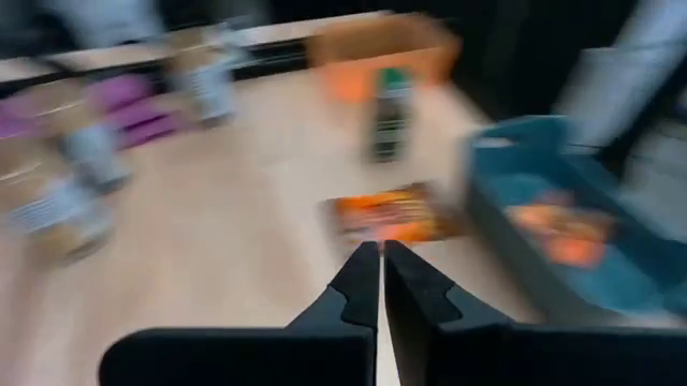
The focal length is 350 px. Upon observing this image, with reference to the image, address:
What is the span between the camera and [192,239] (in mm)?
350

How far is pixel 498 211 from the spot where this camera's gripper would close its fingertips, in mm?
223

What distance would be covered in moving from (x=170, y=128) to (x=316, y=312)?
1.547 ft

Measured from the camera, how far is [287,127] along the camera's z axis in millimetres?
476

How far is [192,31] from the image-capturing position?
440 mm

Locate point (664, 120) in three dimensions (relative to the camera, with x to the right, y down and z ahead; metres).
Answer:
(1.251, -0.290, 1.343)

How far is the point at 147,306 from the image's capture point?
30.2 centimetres

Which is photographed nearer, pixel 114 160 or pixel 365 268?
pixel 365 268

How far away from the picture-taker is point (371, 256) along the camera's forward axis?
0.298 ft

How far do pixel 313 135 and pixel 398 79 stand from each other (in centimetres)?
14.8

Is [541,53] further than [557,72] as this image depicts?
No

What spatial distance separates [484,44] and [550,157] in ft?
4.009

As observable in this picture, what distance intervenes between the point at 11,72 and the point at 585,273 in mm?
824

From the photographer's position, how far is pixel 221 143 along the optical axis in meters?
0.451

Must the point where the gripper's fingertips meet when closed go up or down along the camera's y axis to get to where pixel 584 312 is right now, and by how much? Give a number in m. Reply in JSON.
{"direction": "down", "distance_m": 0.065}

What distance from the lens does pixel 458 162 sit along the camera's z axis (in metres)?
0.435

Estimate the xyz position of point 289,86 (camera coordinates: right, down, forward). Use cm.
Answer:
(-8.9, -17.1, 54.7)

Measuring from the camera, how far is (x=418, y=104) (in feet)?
1.697

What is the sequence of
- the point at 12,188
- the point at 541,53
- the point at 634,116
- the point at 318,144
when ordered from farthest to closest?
1. the point at 541,53
2. the point at 634,116
3. the point at 318,144
4. the point at 12,188

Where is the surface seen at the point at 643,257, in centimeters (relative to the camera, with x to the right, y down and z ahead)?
(27.6, 5.9, 31.7)

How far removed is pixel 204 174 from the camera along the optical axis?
1.354 feet

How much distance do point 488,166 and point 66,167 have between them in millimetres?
447

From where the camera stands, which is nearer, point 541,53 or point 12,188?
point 12,188

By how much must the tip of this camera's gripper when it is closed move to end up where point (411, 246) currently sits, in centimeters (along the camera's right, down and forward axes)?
(5.6, 3.4, 24.1)

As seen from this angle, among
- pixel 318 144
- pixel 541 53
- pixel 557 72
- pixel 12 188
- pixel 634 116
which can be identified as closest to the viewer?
pixel 12 188

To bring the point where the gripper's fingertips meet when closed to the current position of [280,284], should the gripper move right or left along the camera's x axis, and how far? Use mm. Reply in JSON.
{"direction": "left", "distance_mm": 70}

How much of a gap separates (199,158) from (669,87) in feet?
5.409
